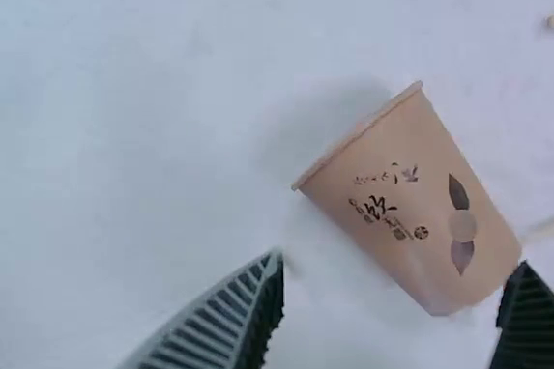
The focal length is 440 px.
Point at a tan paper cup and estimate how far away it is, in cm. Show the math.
Location: (398, 184)
Edge pixels: (353, 131), (483, 297)
Size in pixels = sqrt((483 - 353)**2 + (297 - 131)**2) = 211 px
Physical size ~ 8.8 cm
Distance from the camera = focal length * physical size / size in pixels = 440 * 8.8 / 211 = 18.4 cm
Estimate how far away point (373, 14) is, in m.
0.235
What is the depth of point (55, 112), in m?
0.323
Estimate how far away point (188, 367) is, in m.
0.086
